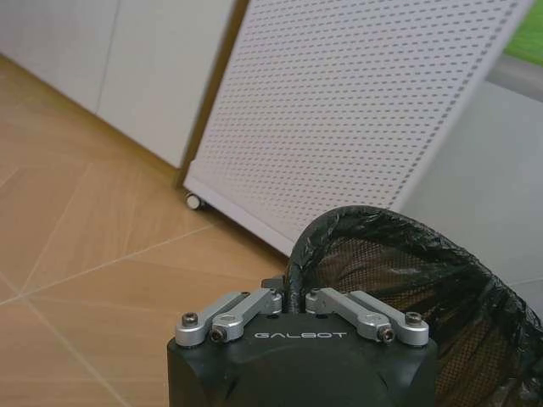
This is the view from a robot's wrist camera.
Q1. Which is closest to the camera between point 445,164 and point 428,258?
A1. Point 428,258

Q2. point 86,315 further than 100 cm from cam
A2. No

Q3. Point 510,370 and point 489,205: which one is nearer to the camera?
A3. Point 510,370

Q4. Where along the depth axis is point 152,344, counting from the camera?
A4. 55.4 cm

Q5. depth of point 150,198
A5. 96.6 cm

